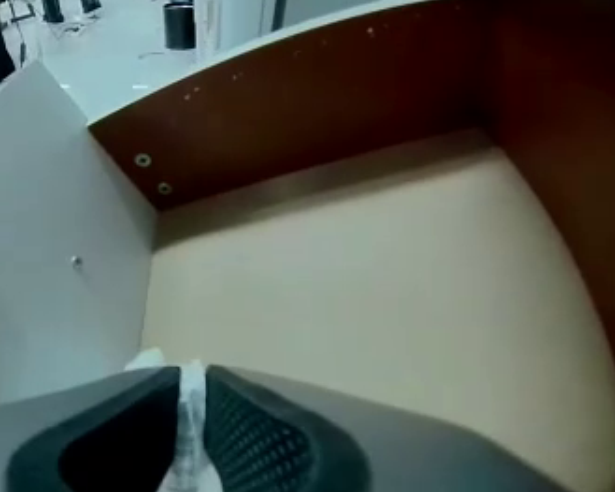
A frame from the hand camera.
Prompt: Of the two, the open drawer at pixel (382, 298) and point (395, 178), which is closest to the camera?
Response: open drawer at pixel (382, 298)

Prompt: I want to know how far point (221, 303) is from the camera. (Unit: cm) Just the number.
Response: 17.1

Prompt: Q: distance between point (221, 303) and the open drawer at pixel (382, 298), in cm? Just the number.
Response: 9.4

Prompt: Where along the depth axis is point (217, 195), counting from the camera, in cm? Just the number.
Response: 21.6

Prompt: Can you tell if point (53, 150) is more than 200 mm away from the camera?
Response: No

